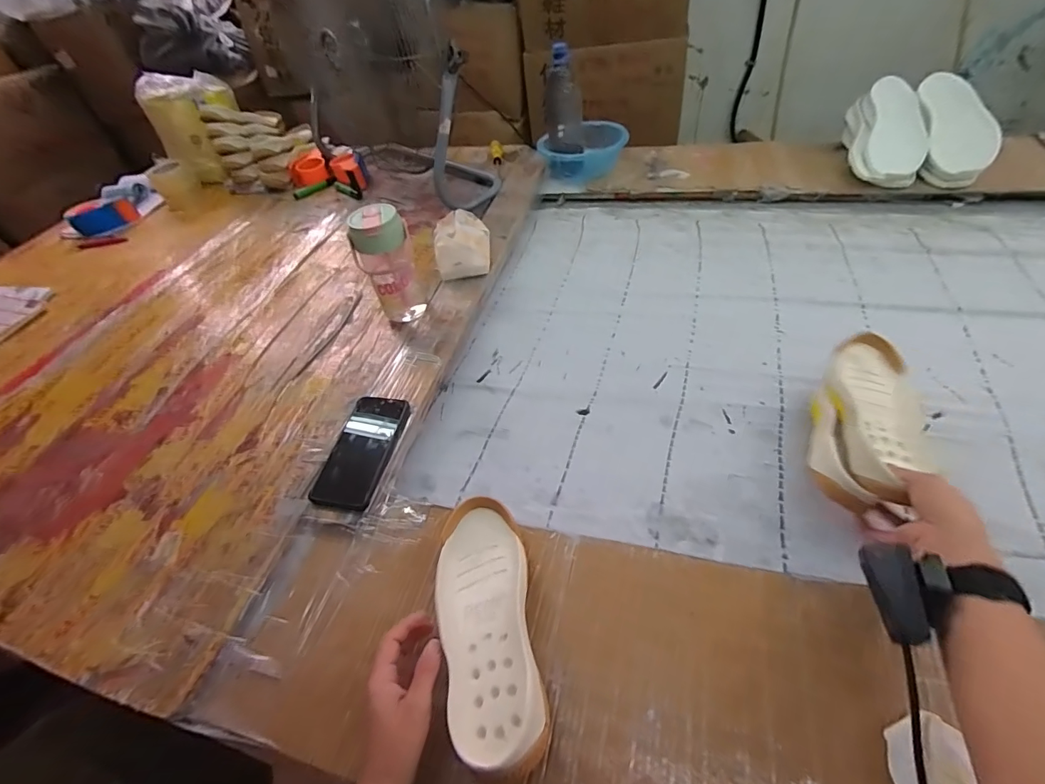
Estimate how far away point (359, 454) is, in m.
0.593
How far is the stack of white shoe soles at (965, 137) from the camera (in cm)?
92.1
